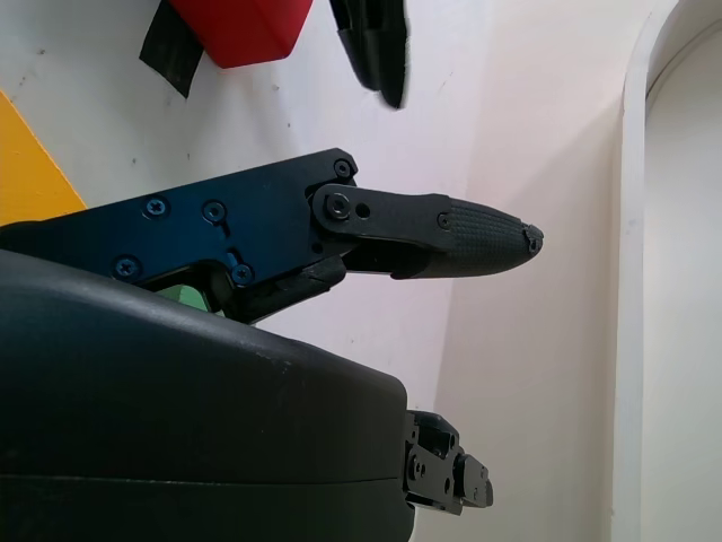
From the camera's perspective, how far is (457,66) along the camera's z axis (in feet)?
2.208

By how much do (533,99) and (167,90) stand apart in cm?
91.3

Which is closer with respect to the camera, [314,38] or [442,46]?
[314,38]

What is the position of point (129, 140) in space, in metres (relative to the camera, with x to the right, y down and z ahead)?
(-0.108, -0.059, 0.197)

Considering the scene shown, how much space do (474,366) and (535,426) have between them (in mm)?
146

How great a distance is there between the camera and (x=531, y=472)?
76.7 cm

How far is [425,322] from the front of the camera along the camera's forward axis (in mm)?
690

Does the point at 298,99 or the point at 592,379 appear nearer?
the point at 298,99

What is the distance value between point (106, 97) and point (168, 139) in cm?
3.3

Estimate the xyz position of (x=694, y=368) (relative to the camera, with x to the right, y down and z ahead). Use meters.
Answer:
(0.559, 0.166, 0.757)

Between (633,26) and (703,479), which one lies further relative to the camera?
(633,26)

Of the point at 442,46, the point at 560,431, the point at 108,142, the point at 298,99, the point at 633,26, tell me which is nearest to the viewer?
the point at 108,142

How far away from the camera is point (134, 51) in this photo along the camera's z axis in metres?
0.197

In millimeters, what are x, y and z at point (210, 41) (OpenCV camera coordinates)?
(-82, -118, 224)

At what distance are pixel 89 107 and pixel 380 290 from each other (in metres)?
0.357

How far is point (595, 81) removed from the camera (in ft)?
3.159

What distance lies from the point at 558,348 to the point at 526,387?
9.5 centimetres

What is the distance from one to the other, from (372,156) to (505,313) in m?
0.511

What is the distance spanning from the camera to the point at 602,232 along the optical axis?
876mm

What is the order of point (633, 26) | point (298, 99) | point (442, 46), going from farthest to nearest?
point (633, 26)
point (442, 46)
point (298, 99)

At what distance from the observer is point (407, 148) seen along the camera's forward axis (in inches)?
20.36

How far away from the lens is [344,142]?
1.243ft

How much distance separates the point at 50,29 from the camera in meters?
0.166
